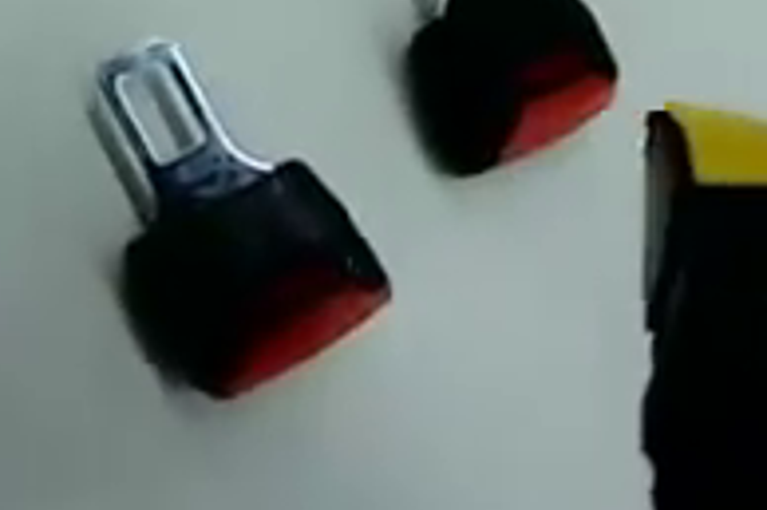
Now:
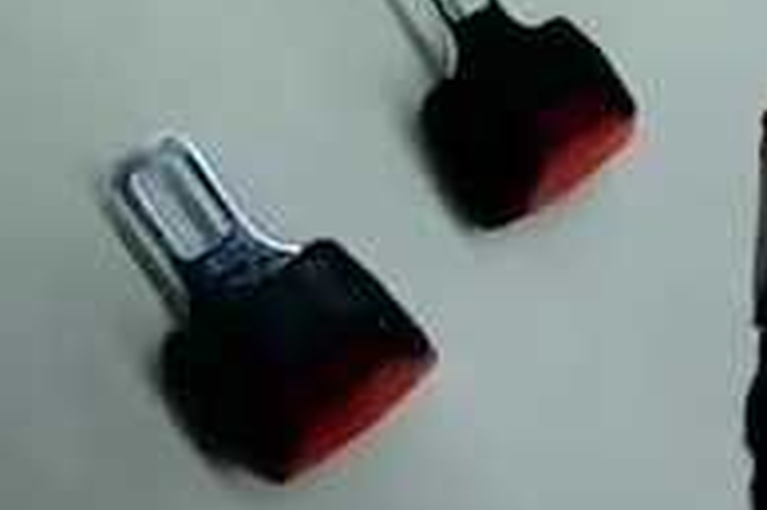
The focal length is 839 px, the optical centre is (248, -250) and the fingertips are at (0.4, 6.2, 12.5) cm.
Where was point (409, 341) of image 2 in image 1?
[366, 274]
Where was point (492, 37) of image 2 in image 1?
out of view
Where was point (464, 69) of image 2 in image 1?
[453, 13]
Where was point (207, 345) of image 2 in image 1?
[169, 253]
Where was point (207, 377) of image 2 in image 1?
[165, 286]
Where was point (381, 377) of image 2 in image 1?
[334, 305]
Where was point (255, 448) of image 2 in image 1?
[201, 362]
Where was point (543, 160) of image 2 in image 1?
[520, 112]
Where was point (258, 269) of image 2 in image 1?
[227, 182]
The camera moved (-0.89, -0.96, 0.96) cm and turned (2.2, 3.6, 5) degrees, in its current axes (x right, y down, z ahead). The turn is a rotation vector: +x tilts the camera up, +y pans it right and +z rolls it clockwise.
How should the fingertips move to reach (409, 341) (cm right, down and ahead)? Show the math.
Match in image 1: (366, 274)
Lens distortion: too large to triangulate
Depth ≈ 15.2 cm
Right of the camera ≈ 3.6 cm
Down from the camera ≈ 13.3 cm
Offset = (right, down, depth) − fingertips = (3.6, 13.3, 15.2) − (0.4, 6.2, 12.5) = (3.2, 7.1, 2.7) cm
Between the fingers? no
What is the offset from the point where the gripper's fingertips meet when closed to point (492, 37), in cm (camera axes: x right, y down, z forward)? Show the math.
Match in image 1: out of view, so can't triangulate
Depth ≈ 21.8 cm
Right of the camera ≈ 6.8 cm
Down from the camera ≈ 8.0 cm
Offset = (right, down, depth) − fingertips = (6.8, 8.0, 21.8) − (0.4, 6.2, 12.5) = (6.4, 1.8, 9.3) cm
Between the fingers? no
